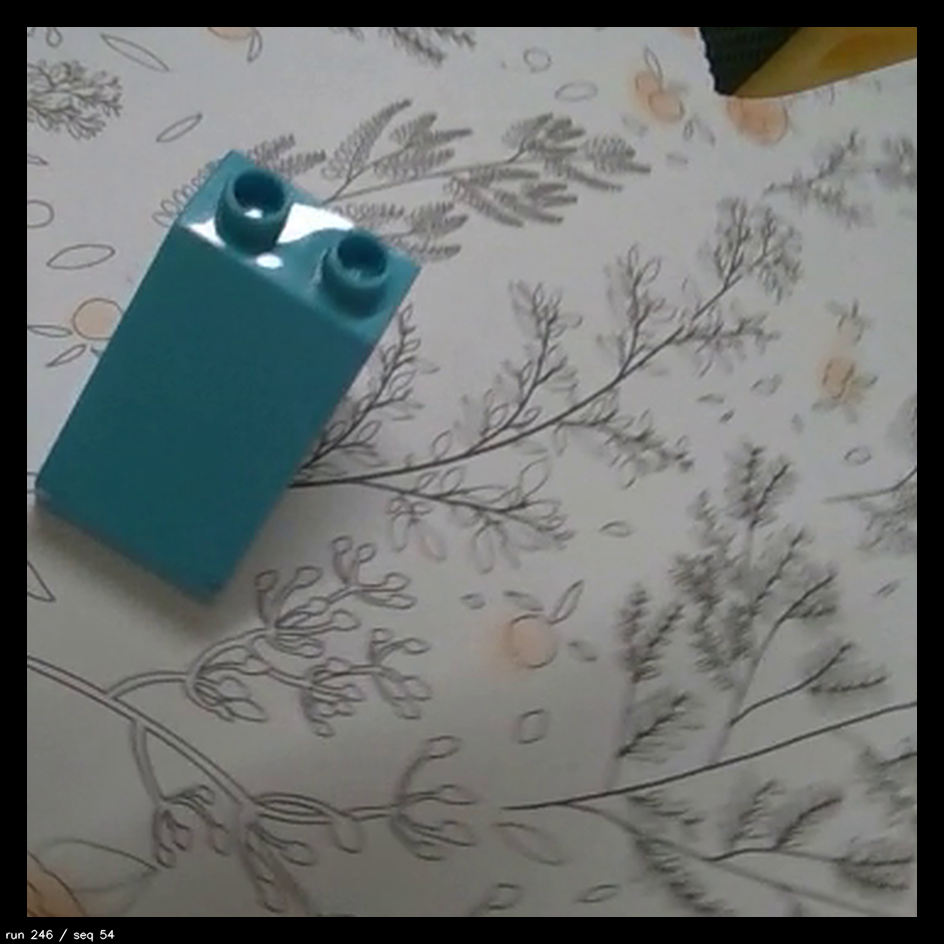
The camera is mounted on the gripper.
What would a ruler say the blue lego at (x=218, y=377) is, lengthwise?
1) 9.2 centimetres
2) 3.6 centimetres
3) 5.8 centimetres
3
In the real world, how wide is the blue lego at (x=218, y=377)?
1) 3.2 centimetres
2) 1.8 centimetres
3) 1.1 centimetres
1
